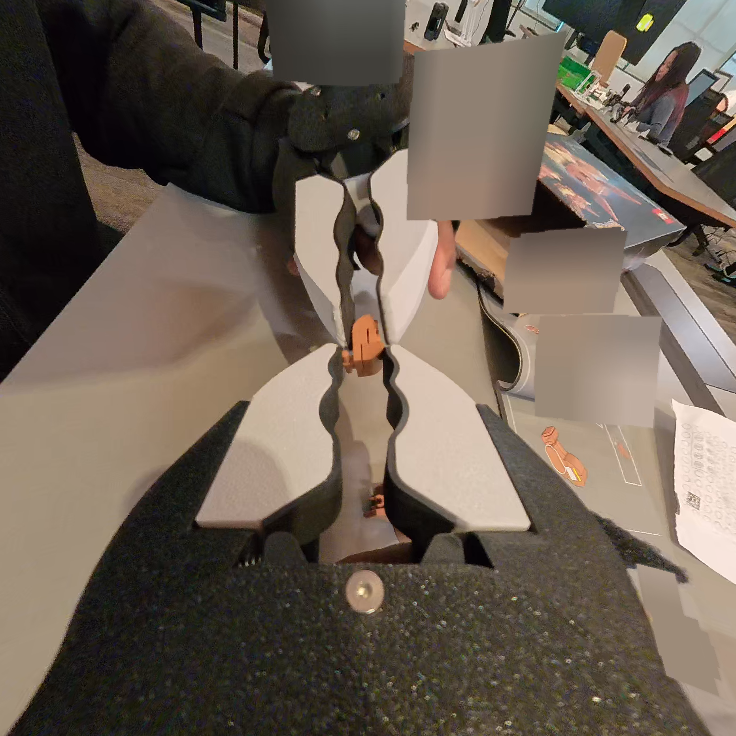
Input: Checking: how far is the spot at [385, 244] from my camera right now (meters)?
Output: I'd say 0.14 meters.
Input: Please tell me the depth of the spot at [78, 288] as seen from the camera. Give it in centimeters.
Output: About 21 centimeters.
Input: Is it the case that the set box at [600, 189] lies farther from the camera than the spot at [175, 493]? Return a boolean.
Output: True
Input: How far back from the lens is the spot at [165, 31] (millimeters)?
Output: Looks like 253 millimeters.
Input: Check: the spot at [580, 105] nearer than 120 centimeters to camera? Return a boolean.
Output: False
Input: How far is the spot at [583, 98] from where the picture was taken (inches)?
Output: The depth is 107 inches.
